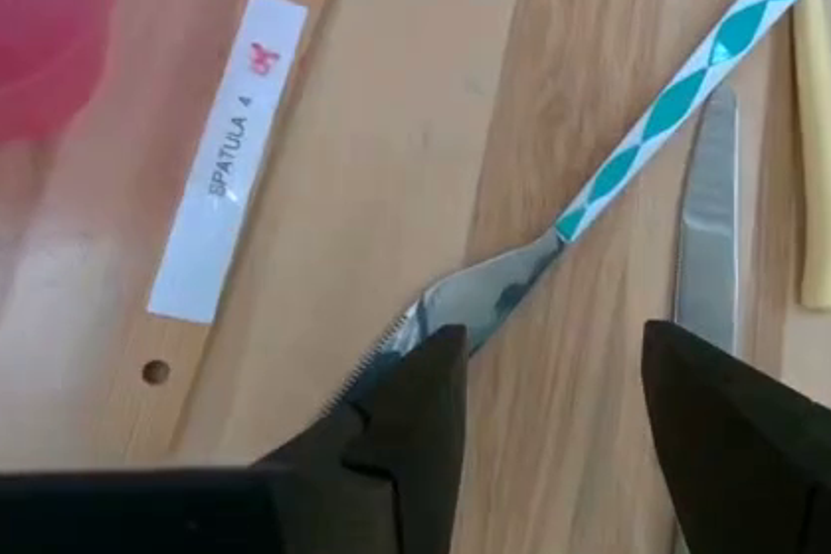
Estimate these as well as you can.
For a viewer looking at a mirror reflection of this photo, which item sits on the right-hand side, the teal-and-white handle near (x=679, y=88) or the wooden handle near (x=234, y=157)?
The wooden handle.
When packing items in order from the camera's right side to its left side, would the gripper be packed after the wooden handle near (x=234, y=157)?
No.
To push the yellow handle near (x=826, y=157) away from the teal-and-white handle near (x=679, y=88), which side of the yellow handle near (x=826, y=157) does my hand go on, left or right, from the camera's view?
Left.
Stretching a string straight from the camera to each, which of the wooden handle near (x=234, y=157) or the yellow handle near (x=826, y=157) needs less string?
The wooden handle.
